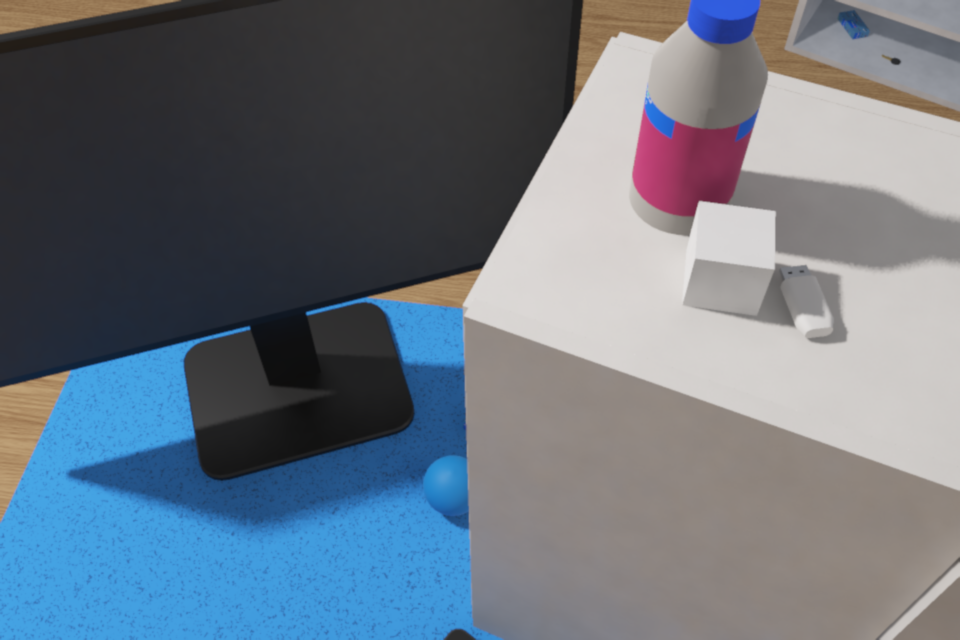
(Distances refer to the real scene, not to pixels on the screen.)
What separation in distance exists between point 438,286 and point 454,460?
1028mm

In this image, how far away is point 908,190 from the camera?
541mm

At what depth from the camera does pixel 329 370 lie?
1024mm

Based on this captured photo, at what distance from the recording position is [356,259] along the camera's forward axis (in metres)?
0.882

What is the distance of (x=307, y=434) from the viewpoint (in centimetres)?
97.9

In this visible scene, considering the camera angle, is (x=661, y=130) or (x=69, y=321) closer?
(x=661, y=130)

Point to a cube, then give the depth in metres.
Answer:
(729, 258), 0.465 metres

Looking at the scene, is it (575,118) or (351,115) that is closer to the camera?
(575,118)

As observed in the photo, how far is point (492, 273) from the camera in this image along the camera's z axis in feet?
1.666

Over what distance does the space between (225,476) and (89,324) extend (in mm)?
206

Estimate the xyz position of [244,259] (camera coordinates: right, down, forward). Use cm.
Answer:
(-20.2, -5.2, 83.7)

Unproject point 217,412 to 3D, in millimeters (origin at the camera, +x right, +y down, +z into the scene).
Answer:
(-268, 94, 995)

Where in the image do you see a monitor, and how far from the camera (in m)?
[265,195], 0.786 m

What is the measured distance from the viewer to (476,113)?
78.5 centimetres

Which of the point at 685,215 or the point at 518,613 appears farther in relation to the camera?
the point at 518,613

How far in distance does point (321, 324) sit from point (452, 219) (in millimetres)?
251

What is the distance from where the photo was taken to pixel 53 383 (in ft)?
5.880

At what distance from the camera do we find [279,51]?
0.682m

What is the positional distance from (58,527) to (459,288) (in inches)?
42.58
